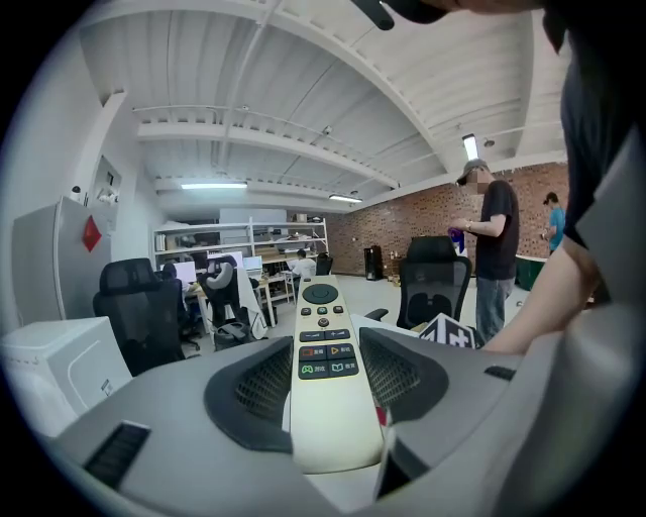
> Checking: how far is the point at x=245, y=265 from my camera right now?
approximately 98.9 in
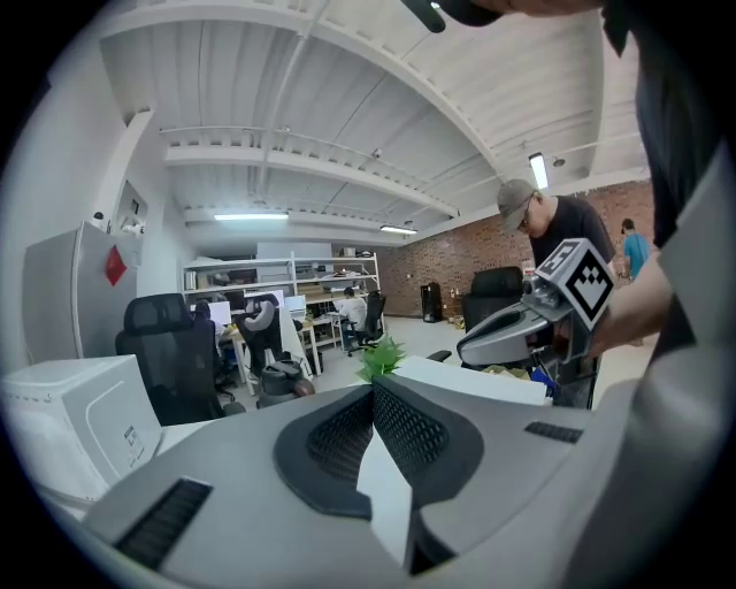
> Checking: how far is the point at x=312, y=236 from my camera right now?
approximately 148.4 in
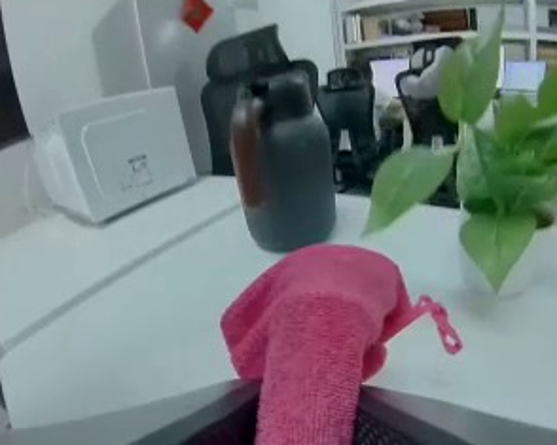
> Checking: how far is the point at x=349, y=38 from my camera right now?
approximately 108.7 in
